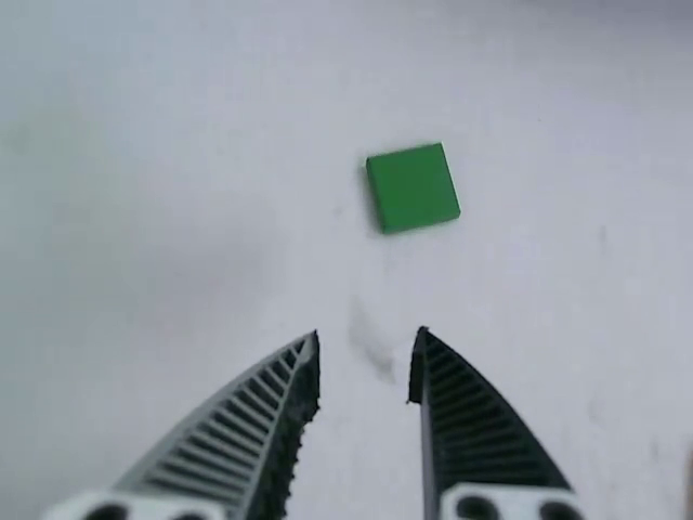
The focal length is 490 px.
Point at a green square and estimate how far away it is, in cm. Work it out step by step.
Position in the image: (413, 186)
Edges: (371, 198), (452, 178)
Apparent size = √((452 − 371)² + (198 − 178)²) = 83 px
Actual size ≈ 3.7 cm
Distance = focal length × actual size / apparent size = 490 × 3.7 / 83 = 21.8 cm
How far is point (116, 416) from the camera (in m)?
0.199
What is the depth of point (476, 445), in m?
0.090
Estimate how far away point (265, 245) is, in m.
0.216
